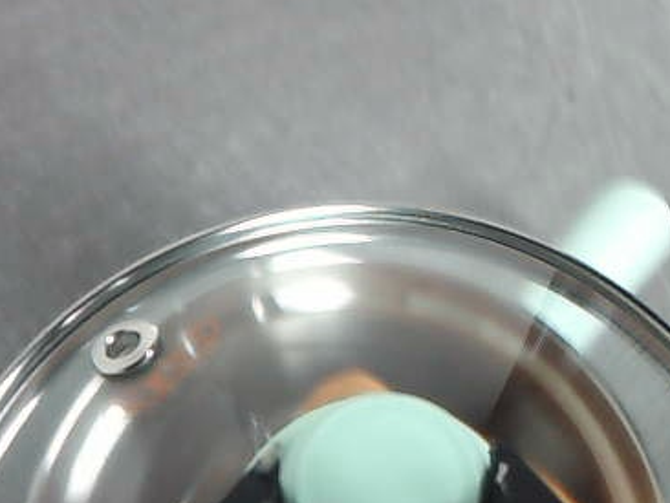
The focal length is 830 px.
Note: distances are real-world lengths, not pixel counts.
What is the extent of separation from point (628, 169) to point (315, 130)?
17.2cm

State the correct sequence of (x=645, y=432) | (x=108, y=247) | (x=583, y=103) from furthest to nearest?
1. (x=583, y=103)
2. (x=108, y=247)
3. (x=645, y=432)

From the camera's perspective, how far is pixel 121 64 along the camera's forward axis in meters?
0.473

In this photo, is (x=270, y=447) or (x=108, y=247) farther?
(x=108, y=247)

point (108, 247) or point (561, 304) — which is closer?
point (561, 304)

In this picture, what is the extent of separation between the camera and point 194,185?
430mm

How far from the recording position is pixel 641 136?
46.0cm

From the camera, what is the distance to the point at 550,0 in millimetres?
517

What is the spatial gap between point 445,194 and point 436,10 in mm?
139

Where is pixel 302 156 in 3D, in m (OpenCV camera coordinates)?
(-0.017, -0.050, 0.443)

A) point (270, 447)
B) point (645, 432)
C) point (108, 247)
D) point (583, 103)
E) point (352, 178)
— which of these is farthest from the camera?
point (583, 103)

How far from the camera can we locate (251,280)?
0.176m

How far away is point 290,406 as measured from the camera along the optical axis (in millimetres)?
168

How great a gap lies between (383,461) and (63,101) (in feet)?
1.284

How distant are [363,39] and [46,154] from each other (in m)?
0.188

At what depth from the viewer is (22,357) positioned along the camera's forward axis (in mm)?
164

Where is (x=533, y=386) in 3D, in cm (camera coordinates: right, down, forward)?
(4.1, 2.8, 16.9)

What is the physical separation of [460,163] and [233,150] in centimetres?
12.1

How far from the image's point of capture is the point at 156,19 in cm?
49.3

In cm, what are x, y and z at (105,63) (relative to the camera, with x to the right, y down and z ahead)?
(-12.6, -10.4, 47.3)

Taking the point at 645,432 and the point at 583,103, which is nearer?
the point at 645,432

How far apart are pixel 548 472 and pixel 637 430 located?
2.0cm

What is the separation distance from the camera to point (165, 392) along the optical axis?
167 mm
